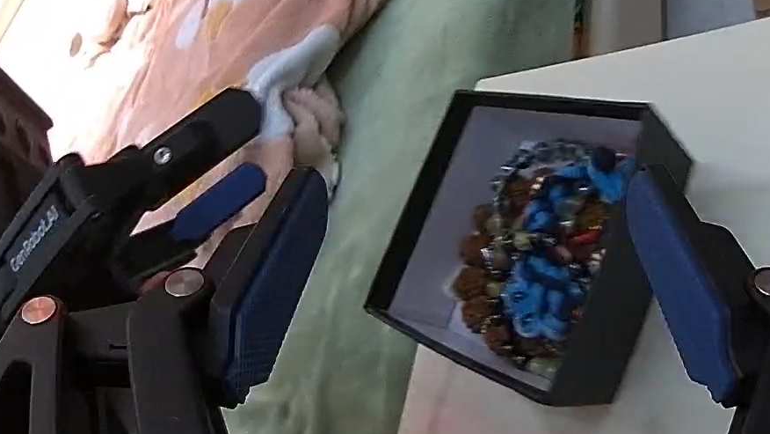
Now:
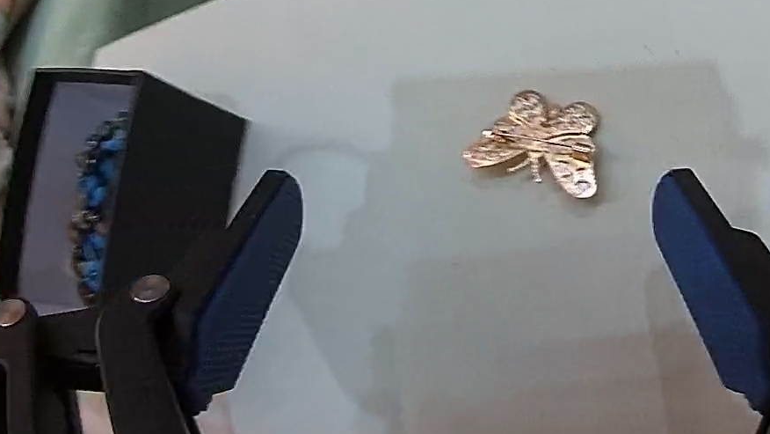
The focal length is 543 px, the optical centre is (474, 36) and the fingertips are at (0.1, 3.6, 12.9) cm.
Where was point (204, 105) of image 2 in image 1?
[674, 143]
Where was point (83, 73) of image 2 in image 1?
[525, 99]
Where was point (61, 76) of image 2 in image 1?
[486, 99]
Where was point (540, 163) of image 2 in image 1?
out of view
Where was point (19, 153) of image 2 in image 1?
[429, 168]
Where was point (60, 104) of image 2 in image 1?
[472, 126]
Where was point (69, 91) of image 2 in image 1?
[480, 116]
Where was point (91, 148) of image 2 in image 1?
[509, 173]
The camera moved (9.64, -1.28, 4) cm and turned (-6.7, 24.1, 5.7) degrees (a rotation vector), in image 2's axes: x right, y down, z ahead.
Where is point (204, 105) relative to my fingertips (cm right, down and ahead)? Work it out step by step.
Match in image 1: (674, 143)
Lens distortion: too large to triangulate
Depth by eye: about 18.8 cm
Right of the camera: about -10.3 cm
Down from the camera: about 2.6 cm
From the fingertips = (right, down, depth) - fingertips = (-10.3, 2.6, 18.8) - (0.1, 3.6, 12.9) = (-10.4, -1.0, 5.9) cm
Between the fingers? no
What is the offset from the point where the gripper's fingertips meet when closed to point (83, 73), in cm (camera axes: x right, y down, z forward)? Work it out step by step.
Match in image 1: (525, 99)
Lens distortion: too large to triangulate
Depth by eye: about 18.5 cm
Right of the camera: about -16.5 cm
Down from the camera: about 1.6 cm
From the fingertips = (right, down, depth) - fingertips = (-16.5, 1.6, 18.5) - (0.1, 3.6, 12.9) = (-16.6, -2.0, 5.6) cm
Between the fingers? no
